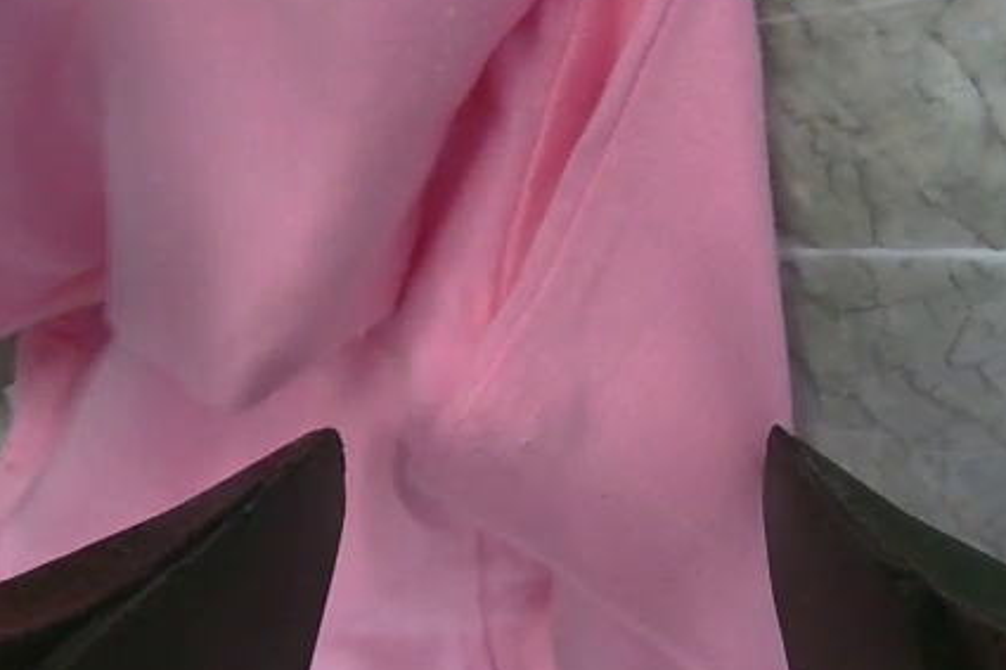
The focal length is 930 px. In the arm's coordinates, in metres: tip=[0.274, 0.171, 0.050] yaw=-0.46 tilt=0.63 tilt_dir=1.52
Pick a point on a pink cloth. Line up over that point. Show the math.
Pink cloth: pixel (313, 100)
Spot straight below the gripper: (548, 453)
Offset right in the image: about -0.025 m
Offset up in the image: about 0.056 m
Image right, in the arm's axes = (cos(yaw), sin(yaw)) = (cos(-0.46), sin(-0.46)) = (0.896, -0.444)
Image up, in the arm's axes = (-sin(yaw), cos(yaw)) = (0.444, 0.896)
Move = offset right * image right + offset up * image up = -0.025 * (0.896, -0.444) + 0.056 * (0.444, 0.896) = (0.002, 0.061) m
Target = tip + move = (0.274, 0.171) + (0.002, 0.061) = (0.276, 0.232) m
Distance to move = sqrt(0.002^2 + 0.061^2) = 0.061 m
Lined up to begin with (within 0.02 m)? 0.061 >= 0.02, so no
